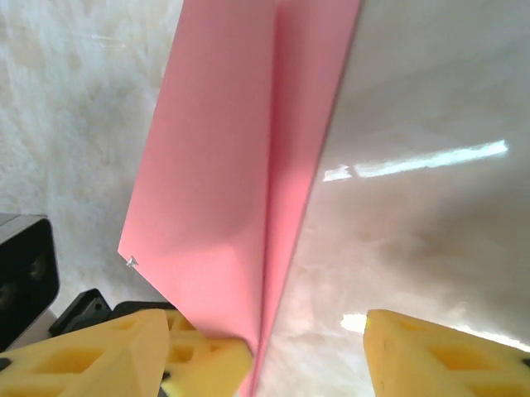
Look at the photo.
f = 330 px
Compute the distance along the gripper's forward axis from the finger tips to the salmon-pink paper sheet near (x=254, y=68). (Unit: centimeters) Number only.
5.8

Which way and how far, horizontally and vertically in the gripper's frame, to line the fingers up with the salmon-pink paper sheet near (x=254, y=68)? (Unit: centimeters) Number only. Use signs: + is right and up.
(-0.4, 6.5)

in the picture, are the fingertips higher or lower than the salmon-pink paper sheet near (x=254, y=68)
lower

